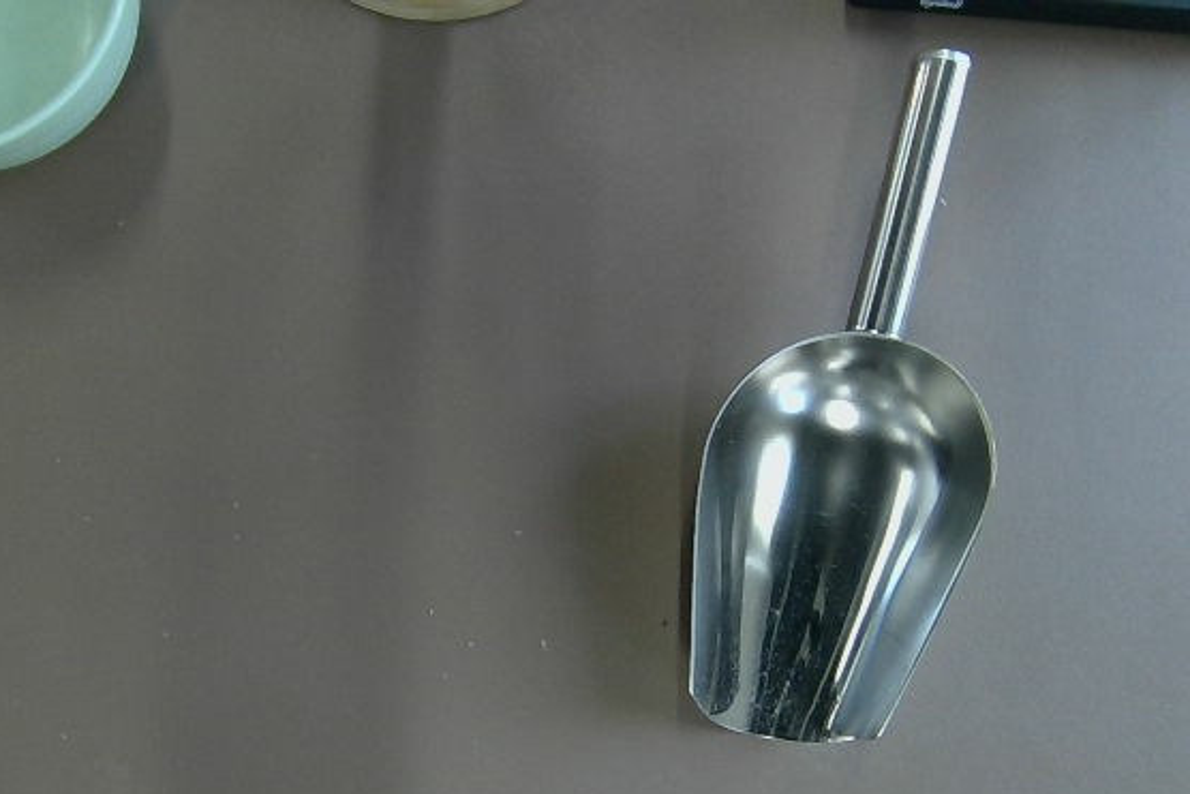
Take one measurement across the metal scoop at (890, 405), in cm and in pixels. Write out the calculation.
Real span ≈ 7.8 cm
Opposite edges: (764, 364), (990, 439)
Apparent span = √((990 − 764)² + (439 − 364)²) = 238 px
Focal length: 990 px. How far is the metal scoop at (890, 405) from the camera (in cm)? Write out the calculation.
Distance = focal length × real span ÷ apparent span = 990 × 7.8 ÷ 238 = 32.4 cm
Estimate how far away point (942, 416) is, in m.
0.328
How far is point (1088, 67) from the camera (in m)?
0.376
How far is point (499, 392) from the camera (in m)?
0.371
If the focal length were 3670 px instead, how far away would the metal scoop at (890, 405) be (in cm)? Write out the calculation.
Distance = focal length × real span ÷ apparent span = 3670 × 7.8 ÷ 238 = 120.3 cm
